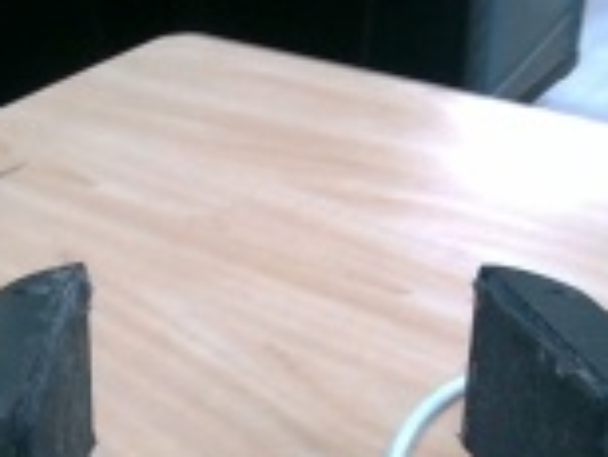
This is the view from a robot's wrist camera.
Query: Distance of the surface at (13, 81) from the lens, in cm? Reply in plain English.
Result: The surface at (13, 81) appears at a camera distance of 129.8 centimetres.
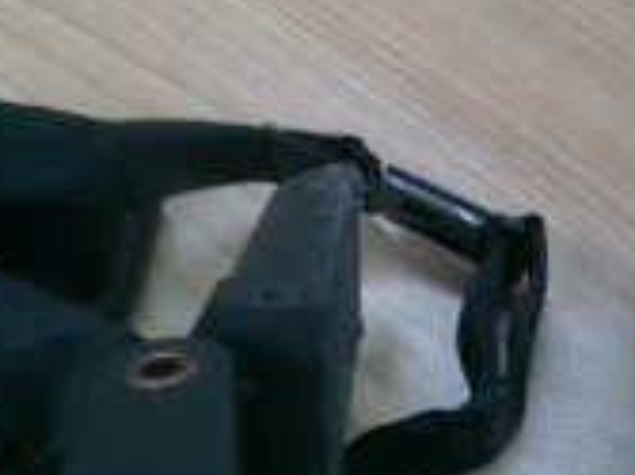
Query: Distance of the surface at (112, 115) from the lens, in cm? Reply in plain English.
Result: The surface at (112, 115) appears at a camera distance of 14.4 centimetres.
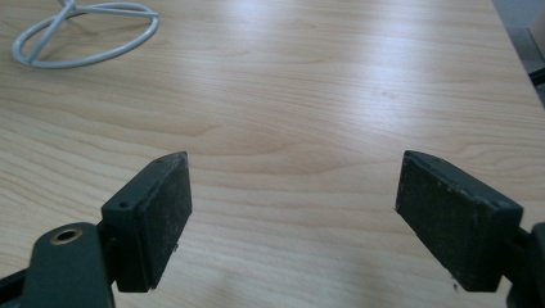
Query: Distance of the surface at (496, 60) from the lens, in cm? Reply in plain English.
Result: The surface at (496, 60) appears at a camera distance of 22.2 centimetres.
